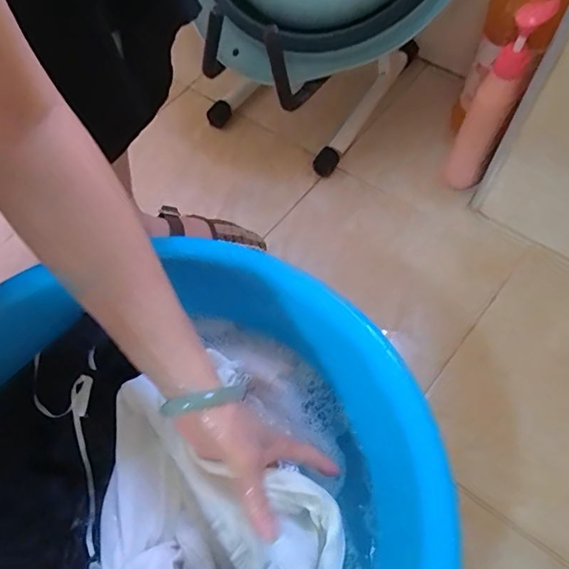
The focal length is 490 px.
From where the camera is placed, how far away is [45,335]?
1.571 ft

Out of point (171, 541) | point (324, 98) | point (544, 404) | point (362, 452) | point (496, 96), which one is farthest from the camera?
point (324, 98)

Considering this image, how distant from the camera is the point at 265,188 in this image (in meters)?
0.752

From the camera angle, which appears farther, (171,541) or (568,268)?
(568,268)

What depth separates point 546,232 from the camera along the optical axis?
0.669 meters

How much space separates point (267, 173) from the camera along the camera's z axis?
772 millimetres

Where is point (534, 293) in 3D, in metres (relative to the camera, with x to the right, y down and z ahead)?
(0.314, 0.015, 0.637)

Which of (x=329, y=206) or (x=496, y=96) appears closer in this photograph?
(x=496, y=96)

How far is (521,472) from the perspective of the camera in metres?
0.528

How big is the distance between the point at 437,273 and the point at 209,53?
1.348ft

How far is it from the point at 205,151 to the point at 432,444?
0.575m

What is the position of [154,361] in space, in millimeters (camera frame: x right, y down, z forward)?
(-98, 58, 355)

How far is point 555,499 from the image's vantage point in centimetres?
51.4

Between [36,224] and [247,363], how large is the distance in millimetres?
246

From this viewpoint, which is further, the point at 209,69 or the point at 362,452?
the point at 209,69

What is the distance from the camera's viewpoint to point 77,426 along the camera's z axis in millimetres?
421

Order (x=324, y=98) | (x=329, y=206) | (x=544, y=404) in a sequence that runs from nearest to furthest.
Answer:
(x=544, y=404) → (x=329, y=206) → (x=324, y=98)

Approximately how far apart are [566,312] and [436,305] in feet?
0.502

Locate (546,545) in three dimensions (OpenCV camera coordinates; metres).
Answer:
(0.271, 0.272, 0.486)

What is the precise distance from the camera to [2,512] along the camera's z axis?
0.369 meters

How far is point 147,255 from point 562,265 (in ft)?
1.806

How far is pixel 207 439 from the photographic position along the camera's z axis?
0.364m

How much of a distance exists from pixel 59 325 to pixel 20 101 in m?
0.252
